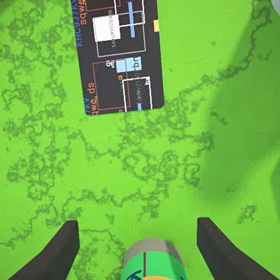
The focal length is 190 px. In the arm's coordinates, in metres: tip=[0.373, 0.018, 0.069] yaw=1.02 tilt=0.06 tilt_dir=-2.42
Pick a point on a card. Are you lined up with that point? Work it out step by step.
Card: at (118, 55)
Where the gripper would land: (139, 207)
Error right in the picture ≈ -0.011 m
Error up in the picture ≈ 0.105 m
Picture right, in the arm's axes = (cos(yaw), sin(yaw)) = (cos(1.02), sin(1.02)) = (0.523, 0.852)
Picture up, in the arm's axes = (-sin(yaw), cos(yaw)) = (-0.852, 0.523)
Move = error right * picture right + error up * picture up = -0.011 * (0.523, 0.852) + 0.105 * (-0.852, 0.523) = (-0.095, 0.046) m
New position = tip + move = (0.373, 0.018) + (-0.095, 0.046) = (0.278, 0.064) m
Distance to move = sqrt((-0.095)^2 + 0.046^2) = 0.106 m
Lined up (within 0.02 m)? 0.106 >= 0.02, so no
